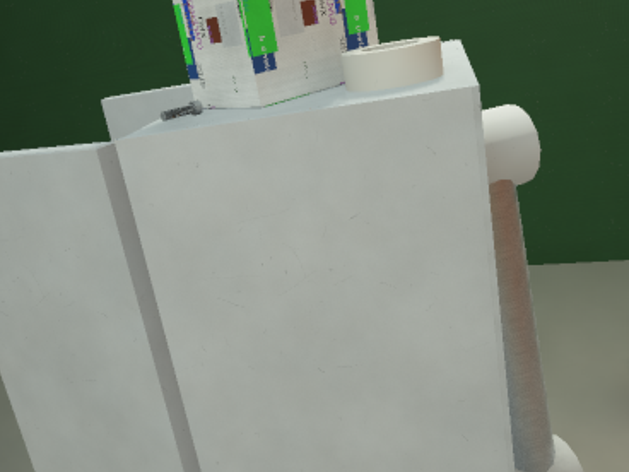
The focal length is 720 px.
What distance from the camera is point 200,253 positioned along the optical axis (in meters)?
0.376

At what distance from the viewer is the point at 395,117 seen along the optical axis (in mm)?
338

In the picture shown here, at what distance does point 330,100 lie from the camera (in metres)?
0.371

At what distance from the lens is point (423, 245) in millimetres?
356

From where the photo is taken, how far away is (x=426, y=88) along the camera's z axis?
35.2cm

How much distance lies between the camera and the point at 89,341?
0.408m

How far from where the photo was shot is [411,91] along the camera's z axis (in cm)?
35.0

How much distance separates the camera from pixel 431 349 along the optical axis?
1.227 ft

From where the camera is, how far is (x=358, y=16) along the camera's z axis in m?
0.426
